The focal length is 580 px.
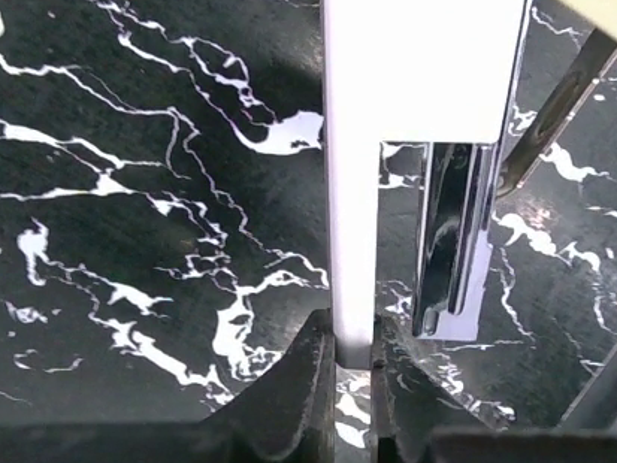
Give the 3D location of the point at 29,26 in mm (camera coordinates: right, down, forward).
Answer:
(-95, -70, 209)

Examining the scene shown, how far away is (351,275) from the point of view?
0.364 feet

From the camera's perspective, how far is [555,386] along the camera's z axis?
25.3cm

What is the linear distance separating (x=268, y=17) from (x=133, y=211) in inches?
3.41

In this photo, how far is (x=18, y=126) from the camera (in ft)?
0.699

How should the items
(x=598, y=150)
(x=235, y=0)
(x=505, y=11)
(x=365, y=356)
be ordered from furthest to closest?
(x=598, y=150) > (x=235, y=0) > (x=365, y=356) > (x=505, y=11)

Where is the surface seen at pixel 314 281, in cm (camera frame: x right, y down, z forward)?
(0.3, 2.0, 23.3)

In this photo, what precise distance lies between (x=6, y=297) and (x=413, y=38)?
19.4cm

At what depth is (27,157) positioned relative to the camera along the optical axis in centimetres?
21.5

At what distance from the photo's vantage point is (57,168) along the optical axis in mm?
216

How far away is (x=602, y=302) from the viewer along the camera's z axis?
0.250 m

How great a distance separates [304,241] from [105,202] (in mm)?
74

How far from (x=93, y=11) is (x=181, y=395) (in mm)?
145

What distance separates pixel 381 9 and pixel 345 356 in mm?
75

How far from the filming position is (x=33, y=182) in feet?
0.709

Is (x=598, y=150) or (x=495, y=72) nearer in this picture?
(x=495, y=72)

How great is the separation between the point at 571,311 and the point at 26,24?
0.241 metres

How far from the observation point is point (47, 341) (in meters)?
0.224

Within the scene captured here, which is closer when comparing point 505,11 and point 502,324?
point 505,11

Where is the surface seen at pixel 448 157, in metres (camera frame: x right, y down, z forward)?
(0.025, -0.013, 0.102)

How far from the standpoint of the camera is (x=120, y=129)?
217 millimetres

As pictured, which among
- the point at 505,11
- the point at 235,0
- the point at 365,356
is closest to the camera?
the point at 505,11

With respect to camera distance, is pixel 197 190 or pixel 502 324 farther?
pixel 502 324
